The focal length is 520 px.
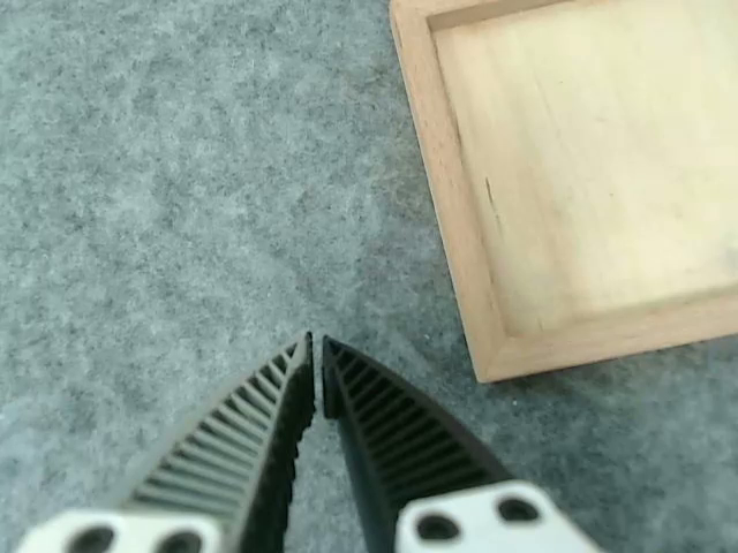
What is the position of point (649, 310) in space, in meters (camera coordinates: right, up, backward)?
(0.072, -0.008, -0.132)

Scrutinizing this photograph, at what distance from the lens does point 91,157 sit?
6.27 inches

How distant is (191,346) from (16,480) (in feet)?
0.193

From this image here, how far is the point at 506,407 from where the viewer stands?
13.1cm

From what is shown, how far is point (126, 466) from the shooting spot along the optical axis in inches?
5.42

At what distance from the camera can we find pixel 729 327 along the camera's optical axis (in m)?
0.128

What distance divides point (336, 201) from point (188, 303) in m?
0.050

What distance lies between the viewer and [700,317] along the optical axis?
0.425 feet

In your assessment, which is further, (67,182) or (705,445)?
(67,182)

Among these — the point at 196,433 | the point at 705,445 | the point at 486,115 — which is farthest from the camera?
the point at 486,115

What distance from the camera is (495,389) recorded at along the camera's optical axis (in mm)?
132

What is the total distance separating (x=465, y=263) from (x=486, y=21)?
0.244 ft

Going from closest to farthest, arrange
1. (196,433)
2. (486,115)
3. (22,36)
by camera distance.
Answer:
1. (196,433)
2. (486,115)
3. (22,36)

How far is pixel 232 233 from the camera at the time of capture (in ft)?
0.489

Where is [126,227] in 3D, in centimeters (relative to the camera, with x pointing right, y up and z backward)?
(-7.0, 1.5, -15.3)

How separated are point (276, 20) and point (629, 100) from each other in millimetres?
107

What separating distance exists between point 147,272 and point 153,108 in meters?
0.052

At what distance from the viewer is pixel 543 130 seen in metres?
0.145

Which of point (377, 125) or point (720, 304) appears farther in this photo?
point (377, 125)

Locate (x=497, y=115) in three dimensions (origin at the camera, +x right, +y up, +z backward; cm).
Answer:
(3.7, 4.6, -14.7)

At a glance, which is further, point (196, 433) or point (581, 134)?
point (581, 134)

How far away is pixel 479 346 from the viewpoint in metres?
0.132

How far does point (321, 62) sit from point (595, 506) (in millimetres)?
141
